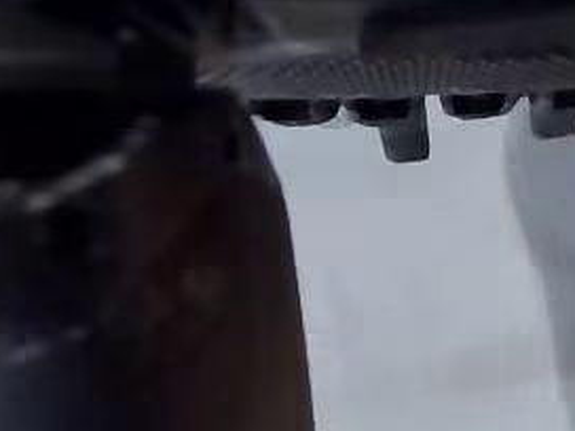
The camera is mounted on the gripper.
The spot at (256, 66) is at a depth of 75 millimeters.
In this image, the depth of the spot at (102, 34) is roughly 62 millimeters.
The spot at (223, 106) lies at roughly 68 millimeters from the camera.
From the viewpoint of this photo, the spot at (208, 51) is 68 millimeters away.
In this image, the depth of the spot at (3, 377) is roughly 52 millimeters.
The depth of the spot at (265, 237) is 71 millimeters.
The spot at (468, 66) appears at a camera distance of 75 millimeters.
